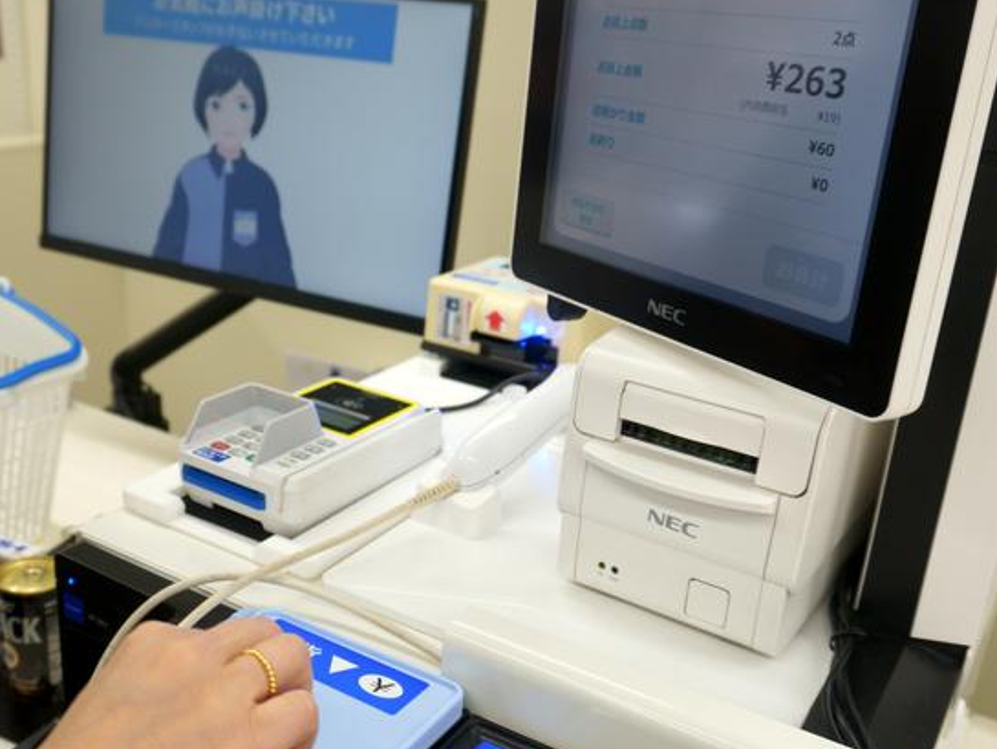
The real-world width of the white printer housing is close to 0.138 m.
Measured across, the card reader terminal at [300, 449] comes to 0.084 m.
The estimated length of the card reader terminal at [300, 449] is 0.169 m.
The distance between the camera and the card reader terminal at [300, 449] comes out to 0.886 m.
